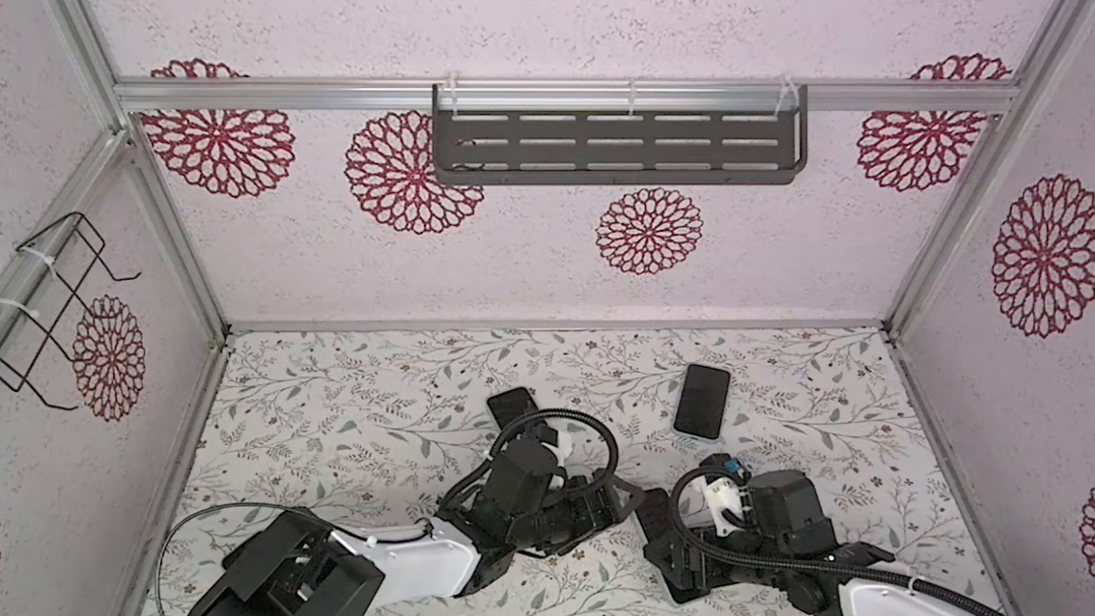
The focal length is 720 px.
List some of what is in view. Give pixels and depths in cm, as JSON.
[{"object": "black phone", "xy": [701, 408], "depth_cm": 114.2}]
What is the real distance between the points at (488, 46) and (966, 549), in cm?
92.0
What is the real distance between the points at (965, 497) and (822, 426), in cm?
23.2
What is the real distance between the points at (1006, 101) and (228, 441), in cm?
118.5
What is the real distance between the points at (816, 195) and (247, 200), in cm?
85.9
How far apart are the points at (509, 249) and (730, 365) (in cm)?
41.3
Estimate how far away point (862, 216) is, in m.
1.126
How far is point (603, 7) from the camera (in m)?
0.875
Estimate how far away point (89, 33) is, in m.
0.867
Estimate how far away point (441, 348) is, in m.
1.211
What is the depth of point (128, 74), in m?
0.927
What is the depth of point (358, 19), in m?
0.882
